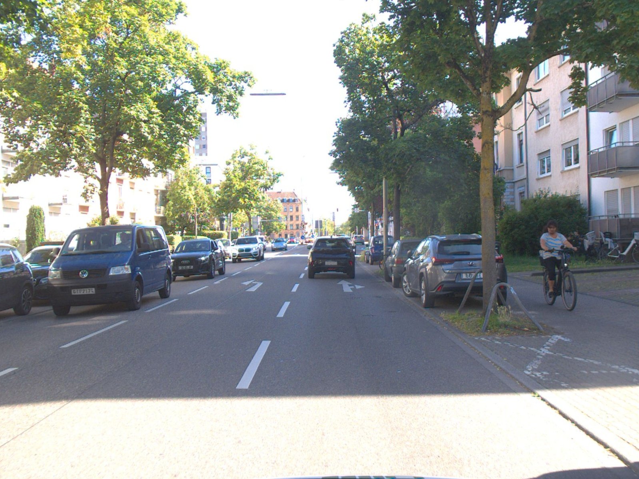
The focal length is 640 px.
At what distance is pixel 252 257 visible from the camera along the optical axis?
4277 cm

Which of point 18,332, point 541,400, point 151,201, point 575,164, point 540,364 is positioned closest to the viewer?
point 541,400

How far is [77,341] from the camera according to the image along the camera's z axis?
1030cm

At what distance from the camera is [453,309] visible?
1343 centimetres

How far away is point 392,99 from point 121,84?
30.8 ft

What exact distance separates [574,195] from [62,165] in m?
23.0

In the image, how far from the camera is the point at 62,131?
1867cm

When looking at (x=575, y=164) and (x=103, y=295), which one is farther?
(x=575, y=164)

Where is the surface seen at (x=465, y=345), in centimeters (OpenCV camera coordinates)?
(212, 146, 928)

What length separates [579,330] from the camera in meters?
10.1

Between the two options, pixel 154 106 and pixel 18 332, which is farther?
pixel 154 106

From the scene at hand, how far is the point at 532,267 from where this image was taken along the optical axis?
991 inches

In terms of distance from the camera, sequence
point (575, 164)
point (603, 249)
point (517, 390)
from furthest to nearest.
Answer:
point (575, 164), point (603, 249), point (517, 390)

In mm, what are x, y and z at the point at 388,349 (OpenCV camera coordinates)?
(961, 1461, 8990)

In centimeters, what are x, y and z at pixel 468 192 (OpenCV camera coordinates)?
(572, -171, 2454)

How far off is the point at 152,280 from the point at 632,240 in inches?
733

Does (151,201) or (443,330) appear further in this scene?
(151,201)

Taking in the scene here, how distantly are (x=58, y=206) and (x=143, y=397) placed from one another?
43712mm

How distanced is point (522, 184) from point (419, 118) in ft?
62.8

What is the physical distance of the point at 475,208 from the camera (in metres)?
25.1

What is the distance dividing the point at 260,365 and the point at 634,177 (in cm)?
2407

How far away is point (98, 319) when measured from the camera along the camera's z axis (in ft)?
44.1

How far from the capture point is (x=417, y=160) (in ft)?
83.1
